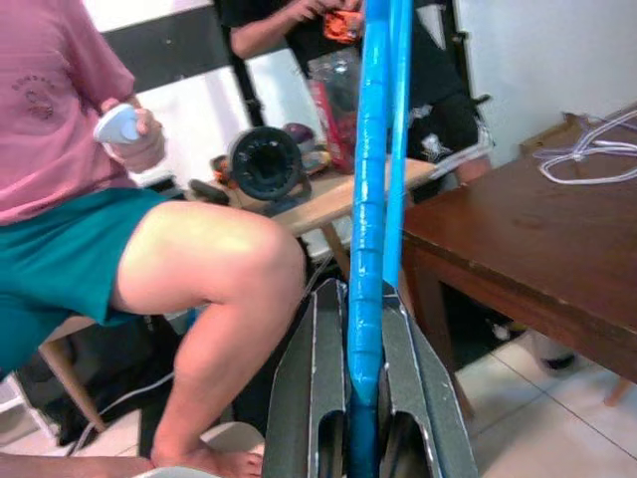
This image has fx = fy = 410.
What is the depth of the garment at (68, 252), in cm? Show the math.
True size ≈ 18.9 cm
Opposite edges: (51, 209), (95, 320)
Apparent size = √((95 - 51)² + (320 - 209)²) = 119 px
Distance = focal length × true size / apparent size = 410 × 18.9 / 119 = 65.1 cm
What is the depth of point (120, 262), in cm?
59.7
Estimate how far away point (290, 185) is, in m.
0.836
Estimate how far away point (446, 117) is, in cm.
103.8
